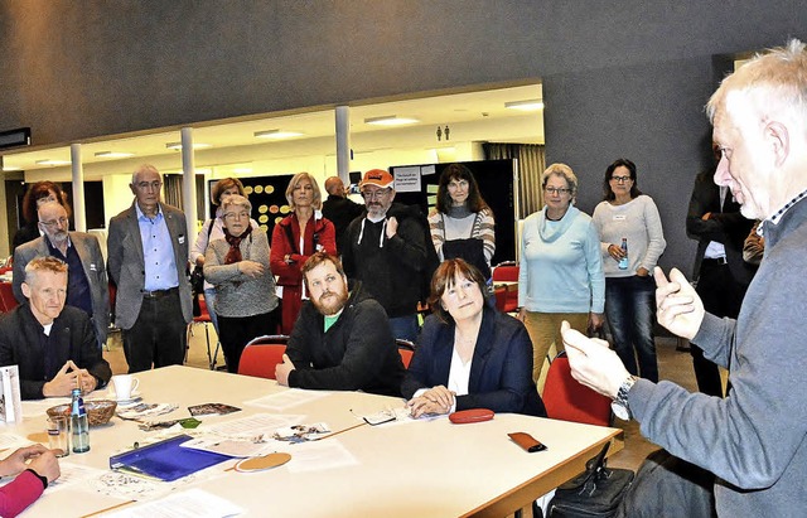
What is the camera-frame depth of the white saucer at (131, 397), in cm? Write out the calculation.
Opposite edges: (115, 401), (141, 396)
Real span across the line of sight ≈ 10.6 cm
Span in the image = √((141 − 115)² + (401 − 396)²) = 26 px
Focal length ≈ 810 px
Distance = focal length × real span ÷ span in the image = 810 × 10.6 ÷ 26 = 330.2 cm
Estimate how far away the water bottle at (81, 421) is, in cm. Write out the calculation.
Opposite edges: (77, 388), (81, 453)
Real span across the line of sight ≈ 20.6 cm
Span in the image = √((81 − 77)² + (453 − 388)²) = 65 px
Distance = focal length × real span ÷ span in the image = 810 × 20.6 ÷ 65 = 256.7 cm
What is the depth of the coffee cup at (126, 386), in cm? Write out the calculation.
Opposite edges: (124, 374), (124, 401)
Real span across the line of sight ≈ 10.7 cm
Span in the image = 401 − 374 = 27 px
Distance = focal length × real span ÷ span in the image = 810 × 10.7 ÷ 27 = 321.0 cm
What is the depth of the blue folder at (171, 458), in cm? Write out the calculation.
Opposite edges: (109, 465), (233, 458)
Real span across the line of sight ≈ 36.6 cm
Span in the image = √((233 − 109)² + (465 − 458)²) = 124 px
Distance = focal length × real span ÷ span in the image = 810 × 36.6 ÷ 124 = 239.1 cm
